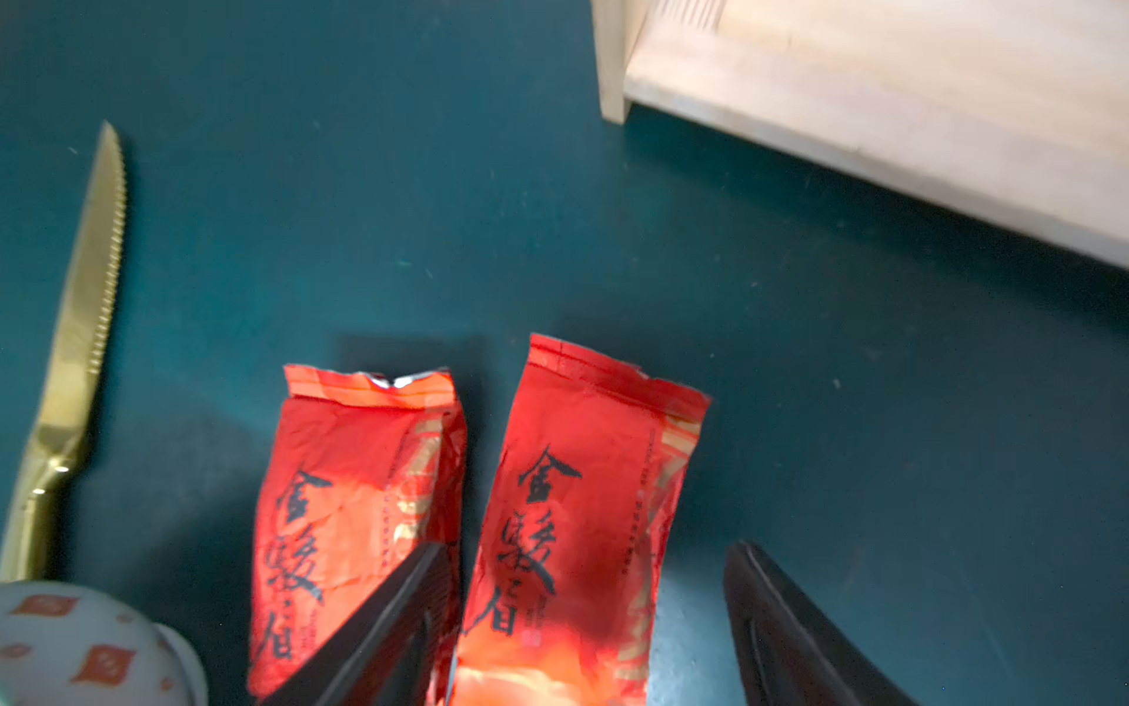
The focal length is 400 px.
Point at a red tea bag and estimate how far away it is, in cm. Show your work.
Pixel: (601, 435)
Opposite edges: (485, 518), (663, 556)
Size in pixels = √((663 − 485)² + (556 − 518)²) = 182 px
Physical size ≈ 4.9 cm
Distance from the camera = focal length × physical size / size in pixels = 400 × 4.9 / 182 = 10.8 cm
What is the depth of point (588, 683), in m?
0.102
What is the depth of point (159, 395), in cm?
14.4
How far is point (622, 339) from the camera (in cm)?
13.3
